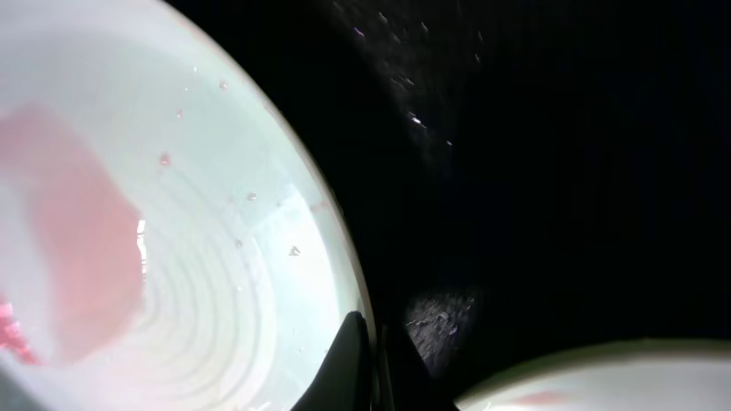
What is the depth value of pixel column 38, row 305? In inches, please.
5.5

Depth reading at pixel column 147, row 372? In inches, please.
5.3

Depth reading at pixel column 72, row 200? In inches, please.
4.9

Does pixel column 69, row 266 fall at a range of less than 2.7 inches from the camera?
Nope

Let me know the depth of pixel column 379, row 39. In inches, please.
3.5

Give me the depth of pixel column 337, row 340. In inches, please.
3.0

